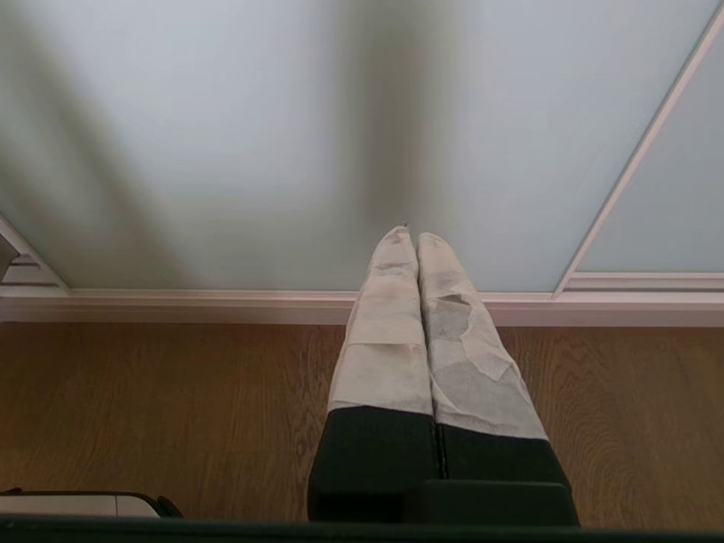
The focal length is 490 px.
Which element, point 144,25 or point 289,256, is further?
point 289,256

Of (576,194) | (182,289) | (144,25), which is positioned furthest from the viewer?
(182,289)

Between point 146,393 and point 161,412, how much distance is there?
45 mm

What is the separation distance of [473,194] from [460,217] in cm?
4.5

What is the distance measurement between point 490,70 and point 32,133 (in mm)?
502

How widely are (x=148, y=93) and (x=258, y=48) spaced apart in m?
0.13

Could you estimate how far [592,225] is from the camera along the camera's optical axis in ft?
2.15

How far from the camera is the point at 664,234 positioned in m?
0.68

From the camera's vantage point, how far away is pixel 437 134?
21.19 inches

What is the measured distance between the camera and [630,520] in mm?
714

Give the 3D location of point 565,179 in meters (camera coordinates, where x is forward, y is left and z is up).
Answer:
(0.586, -0.246, 0.111)

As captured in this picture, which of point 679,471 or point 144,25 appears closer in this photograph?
point 144,25

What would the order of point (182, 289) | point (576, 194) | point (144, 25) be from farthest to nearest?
point (182, 289)
point (576, 194)
point (144, 25)

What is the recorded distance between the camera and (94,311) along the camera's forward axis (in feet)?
2.78

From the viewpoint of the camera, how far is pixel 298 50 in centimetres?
46.1

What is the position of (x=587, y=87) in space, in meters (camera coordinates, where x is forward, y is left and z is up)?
(0.482, -0.224, 0.183)

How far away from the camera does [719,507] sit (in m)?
0.72

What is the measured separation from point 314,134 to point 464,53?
0.18m

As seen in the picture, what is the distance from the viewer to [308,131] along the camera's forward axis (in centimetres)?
53.9

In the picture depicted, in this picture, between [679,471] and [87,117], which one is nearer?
[87,117]

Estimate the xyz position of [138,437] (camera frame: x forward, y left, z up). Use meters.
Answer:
(0.765, 0.348, -0.260)

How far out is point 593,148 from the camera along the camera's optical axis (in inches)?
21.54

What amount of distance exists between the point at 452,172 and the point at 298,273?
0.31m
